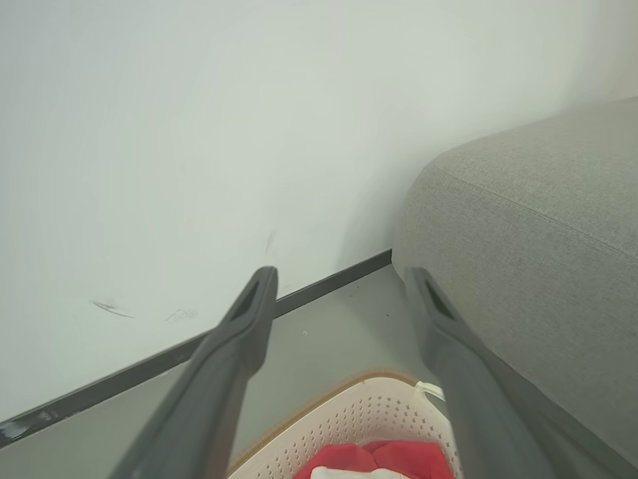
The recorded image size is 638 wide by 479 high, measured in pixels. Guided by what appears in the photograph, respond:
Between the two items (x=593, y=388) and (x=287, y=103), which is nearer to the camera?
(x=593, y=388)

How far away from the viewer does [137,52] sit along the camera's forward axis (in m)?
0.34

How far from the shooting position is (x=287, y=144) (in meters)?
0.48

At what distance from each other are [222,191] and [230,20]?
0.695 feet

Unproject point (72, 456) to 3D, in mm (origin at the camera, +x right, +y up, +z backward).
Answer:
(-345, -305, -469)

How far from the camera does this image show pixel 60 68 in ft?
1.05

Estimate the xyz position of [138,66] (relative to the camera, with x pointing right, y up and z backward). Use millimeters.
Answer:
(-192, 184, -350)

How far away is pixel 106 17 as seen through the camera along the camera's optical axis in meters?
0.32

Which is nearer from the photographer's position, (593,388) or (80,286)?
(593,388)

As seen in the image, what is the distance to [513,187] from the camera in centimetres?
38.8

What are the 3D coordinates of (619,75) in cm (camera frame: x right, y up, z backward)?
(95.9, 52.5, -90.8)

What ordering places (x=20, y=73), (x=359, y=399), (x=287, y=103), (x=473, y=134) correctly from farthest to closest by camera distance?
1. (x=473, y=134)
2. (x=287, y=103)
3. (x=359, y=399)
4. (x=20, y=73)

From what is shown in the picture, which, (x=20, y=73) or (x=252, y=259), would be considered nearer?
(x=20, y=73)

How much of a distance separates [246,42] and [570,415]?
604 millimetres

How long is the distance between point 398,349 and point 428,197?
286 mm

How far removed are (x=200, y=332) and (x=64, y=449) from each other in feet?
0.77

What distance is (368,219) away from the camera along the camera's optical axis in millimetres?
659

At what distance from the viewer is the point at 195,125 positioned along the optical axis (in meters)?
0.41

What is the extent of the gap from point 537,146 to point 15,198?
0.66 m

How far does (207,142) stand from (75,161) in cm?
14.2

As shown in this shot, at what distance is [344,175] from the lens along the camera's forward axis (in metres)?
0.57

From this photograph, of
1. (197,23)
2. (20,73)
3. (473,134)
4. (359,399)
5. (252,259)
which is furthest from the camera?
(473,134)

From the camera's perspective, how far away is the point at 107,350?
50.5cm
